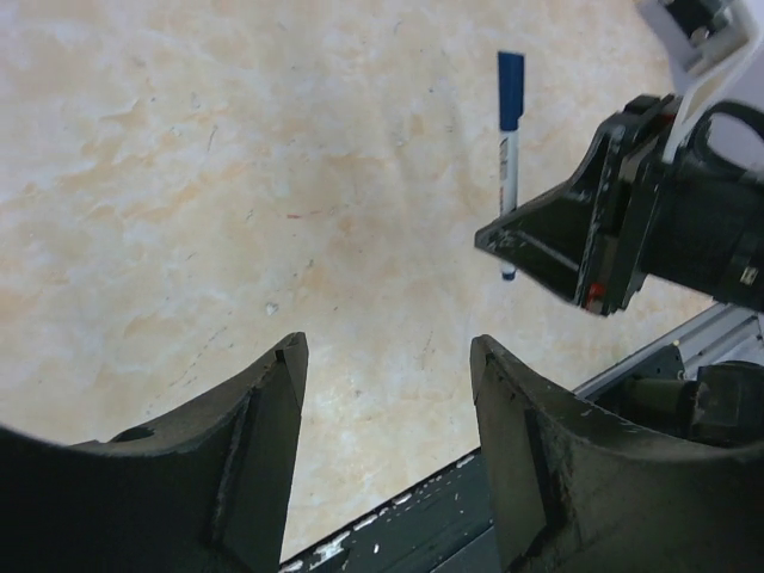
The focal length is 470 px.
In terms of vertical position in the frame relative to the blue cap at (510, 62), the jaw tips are further down.
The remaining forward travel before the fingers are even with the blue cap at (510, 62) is 0.161 metres.
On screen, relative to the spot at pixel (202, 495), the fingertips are higher.
